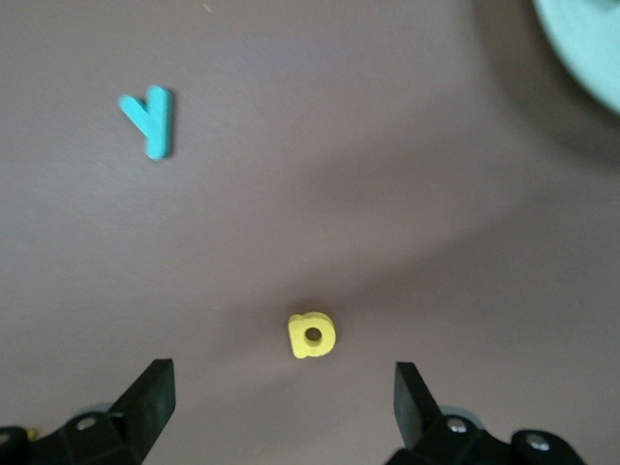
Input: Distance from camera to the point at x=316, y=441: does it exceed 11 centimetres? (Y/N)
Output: Y.
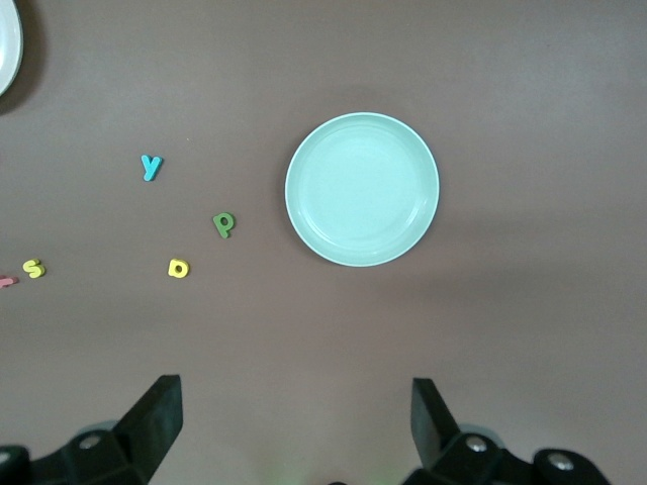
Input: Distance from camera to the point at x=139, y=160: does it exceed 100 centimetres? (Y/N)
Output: N.
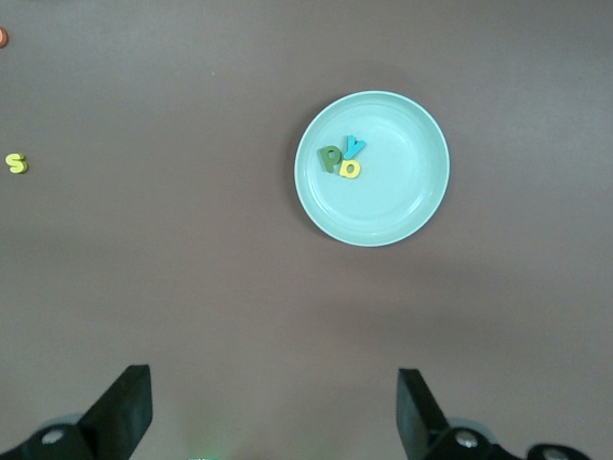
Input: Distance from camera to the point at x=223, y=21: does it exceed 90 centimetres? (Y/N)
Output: N.
